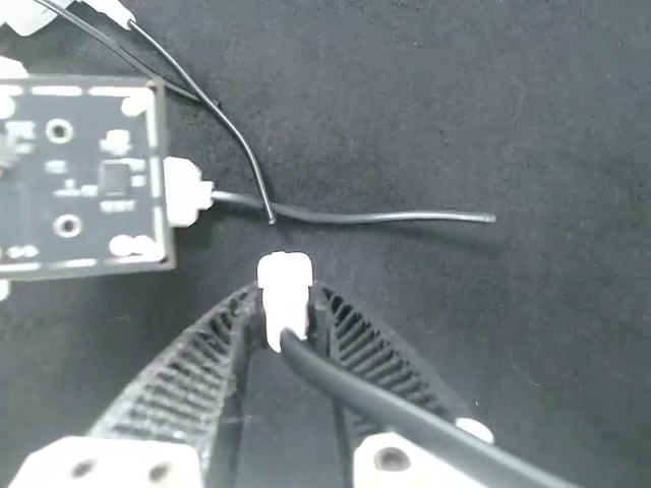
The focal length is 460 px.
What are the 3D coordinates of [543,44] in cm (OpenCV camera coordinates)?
(11.6, -10.0, 24.0)

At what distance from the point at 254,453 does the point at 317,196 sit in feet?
0.387

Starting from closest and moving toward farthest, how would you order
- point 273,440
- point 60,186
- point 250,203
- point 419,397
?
point 419,397, point 60,186, point 273,440, point 250,203

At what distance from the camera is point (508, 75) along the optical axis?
236 mm

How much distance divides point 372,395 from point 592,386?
16.8 centimetres

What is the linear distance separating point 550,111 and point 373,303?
0.132 meters

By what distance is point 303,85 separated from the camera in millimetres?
234

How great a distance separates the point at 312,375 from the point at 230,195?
13.8 cm

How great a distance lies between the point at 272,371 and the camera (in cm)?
20.6

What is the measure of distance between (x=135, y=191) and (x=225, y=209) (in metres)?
0.088

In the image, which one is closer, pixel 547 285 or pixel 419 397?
pixel 419 397

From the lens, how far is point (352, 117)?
231 mm

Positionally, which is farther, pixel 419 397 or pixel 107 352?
pixel 107 352

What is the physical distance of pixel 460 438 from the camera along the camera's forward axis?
0.246ft

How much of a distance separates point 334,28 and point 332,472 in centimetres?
21.2

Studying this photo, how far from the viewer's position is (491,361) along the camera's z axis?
0.207m

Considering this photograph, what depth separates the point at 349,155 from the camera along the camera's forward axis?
0.743 ft

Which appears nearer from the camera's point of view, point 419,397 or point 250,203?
point 419,397

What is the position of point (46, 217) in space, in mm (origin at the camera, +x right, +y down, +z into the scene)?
(-74, -5, 126)

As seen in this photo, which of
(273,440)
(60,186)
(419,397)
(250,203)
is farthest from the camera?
(250,203)

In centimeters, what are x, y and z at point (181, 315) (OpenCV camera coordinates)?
(-6.3, 3.6, 21.0)

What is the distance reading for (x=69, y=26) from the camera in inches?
9.37

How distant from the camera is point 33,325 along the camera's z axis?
209 millimetres
